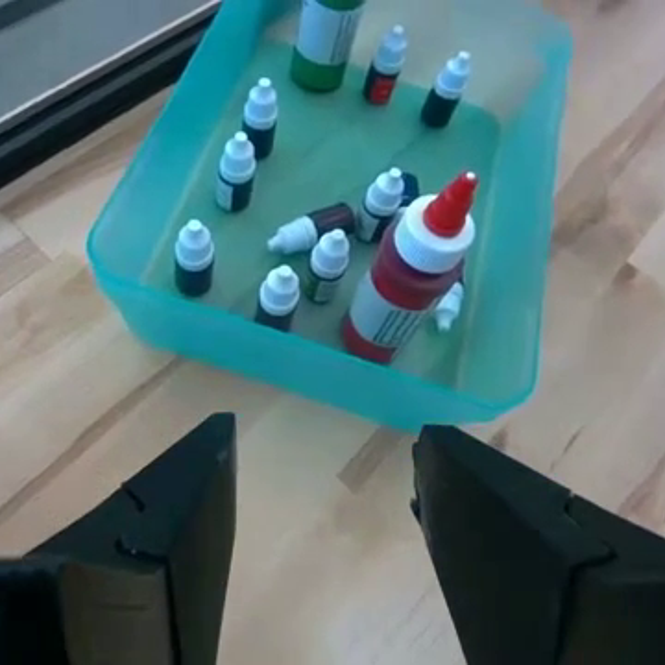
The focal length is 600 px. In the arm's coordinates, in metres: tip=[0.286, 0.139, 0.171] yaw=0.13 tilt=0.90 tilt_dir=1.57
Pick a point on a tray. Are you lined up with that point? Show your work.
Tray: at (494, 370)
Going straight down, the gripper lands at: (242, 584)
Gap right in the image: about 0.107 m
Gap up in the image: about 0.085 m
Image right, in the arm's axes = (cos(yaw), sin(yaw)) = (cos(0.13), sin(0.13)) = (0.992, 0.130)
Image up, in the arm's axes = (-sin(yaw), cos(yaw)) = (-0.130, 0.992)
Move = gap right * image right + gap up * image up = 0.107 * (0.992, 0.130) + 0.085 * (-0.130, 0.992) = (0.095, 0.098) m
Target = tip + move = (0.286, 0.139) + (0.095, 0.098) = (0.381, 0.237) m
Length of the move = sqrt(0.095^2 + 0.098^2) = 0.136 m
Lined up (within 0.02 m)? 0.136 >= 0.02, so no
